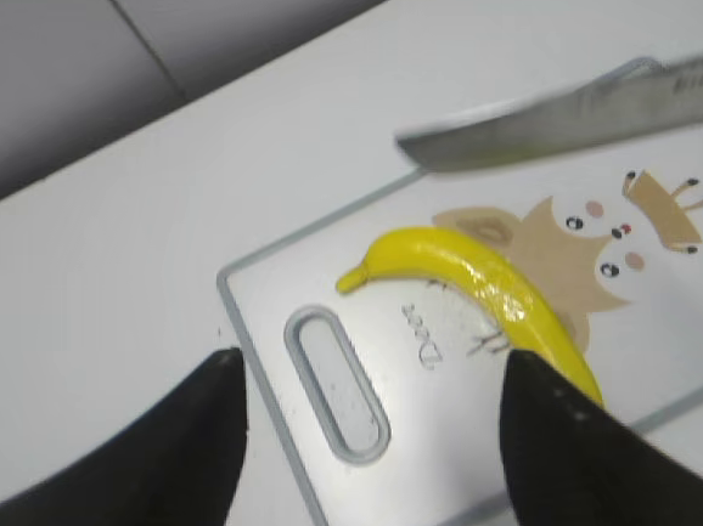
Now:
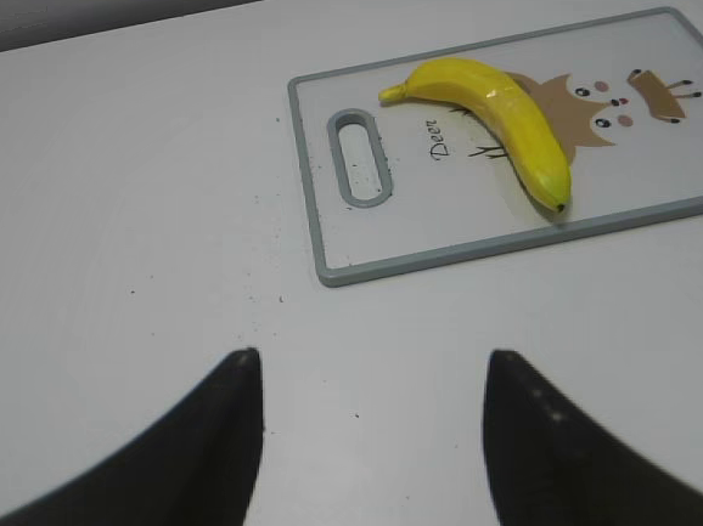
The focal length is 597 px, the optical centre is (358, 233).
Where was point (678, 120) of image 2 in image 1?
[695, 248]
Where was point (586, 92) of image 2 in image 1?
[579, 223]
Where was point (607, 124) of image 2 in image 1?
[615, 271]
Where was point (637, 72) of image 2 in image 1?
[632, 176]
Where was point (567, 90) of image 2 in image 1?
[556, 223]
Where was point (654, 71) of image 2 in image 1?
[650, 170]
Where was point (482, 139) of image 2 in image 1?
[475, 324]
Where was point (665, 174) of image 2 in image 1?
[699, 341]
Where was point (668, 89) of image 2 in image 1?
[673, 198]
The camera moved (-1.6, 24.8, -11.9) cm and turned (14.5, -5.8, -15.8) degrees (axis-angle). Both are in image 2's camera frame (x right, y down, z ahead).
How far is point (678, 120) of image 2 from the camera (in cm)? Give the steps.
In image 1: (695, 248)
Lens distortion: small
Without the rotation = (695, 248) rotated by (-14.5, 5.8, 15.8) degrees = (762, 523)
Shift in y = 523 - 120 = 403 px
Pixels from centre = 523 - 233 = 290 px
Depth = (focal length * move down - pixels from centre * move ahead) / shift = (597 * 24.8 - 290 * (-11.9)) / 403 = (14805.6 - (-3451)) / 403 = 18256.6 / 403 = 45.3 cm
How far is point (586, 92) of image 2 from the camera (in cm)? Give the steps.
In image 1: (579, 223)
Lens distortion: small
Without the rotation = (579, 223) rotated by (-14.5, 5.8, 15.8) degrees = (633, 454)
Shift in y = 454 - 92 = 362 px
Pixels from centre = 454 - 233 = 221 px
Depth = (focal length * move down - pixels from centre * move ahead) / shift = (597 * 24.8 - 221 * (-11.9)) / 362 = (14805.6 - (-2629.9)) / 362 = 17435.5 / 362 = 48.2 cm
